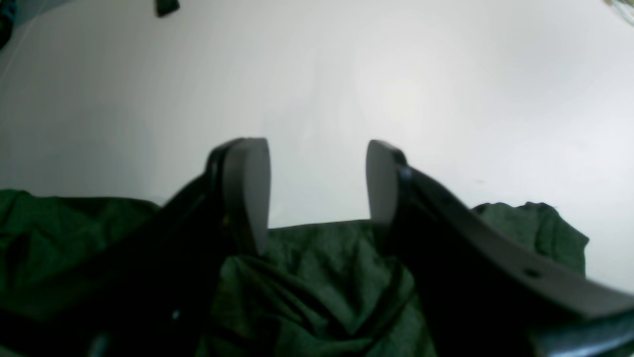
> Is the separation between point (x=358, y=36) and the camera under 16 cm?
No
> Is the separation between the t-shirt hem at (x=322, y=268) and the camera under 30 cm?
Yes
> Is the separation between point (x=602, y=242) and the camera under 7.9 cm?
No
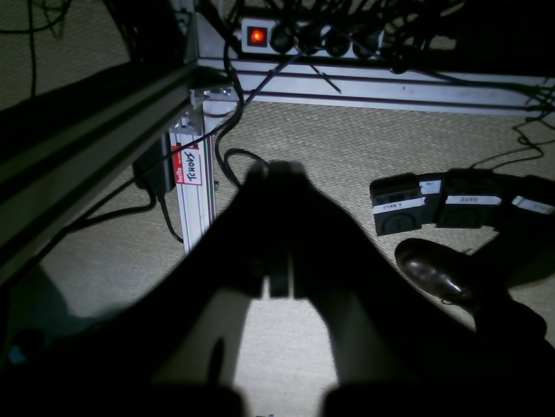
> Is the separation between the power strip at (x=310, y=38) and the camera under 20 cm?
No
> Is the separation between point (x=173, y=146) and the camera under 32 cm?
No
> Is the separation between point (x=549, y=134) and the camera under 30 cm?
No
